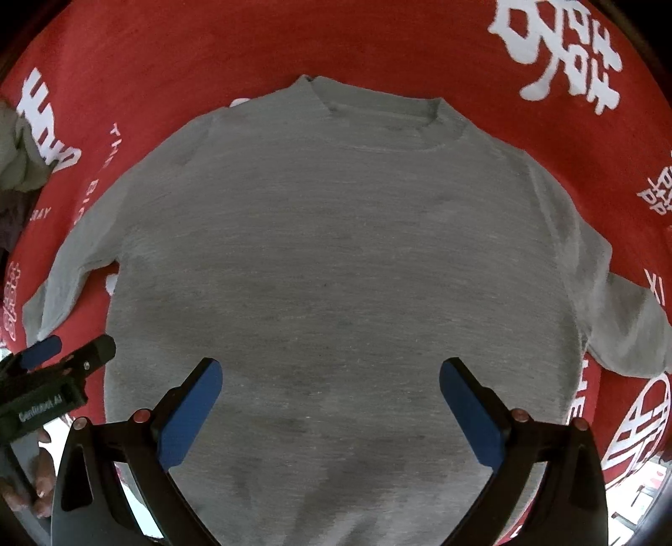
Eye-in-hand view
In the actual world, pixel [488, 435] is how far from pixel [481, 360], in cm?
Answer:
10.3
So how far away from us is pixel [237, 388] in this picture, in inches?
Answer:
6.1
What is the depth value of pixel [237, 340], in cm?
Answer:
16.3
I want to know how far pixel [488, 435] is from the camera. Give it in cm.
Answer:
6.3
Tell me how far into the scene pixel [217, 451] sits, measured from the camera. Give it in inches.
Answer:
5.7
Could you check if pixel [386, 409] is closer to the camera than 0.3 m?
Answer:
Yes
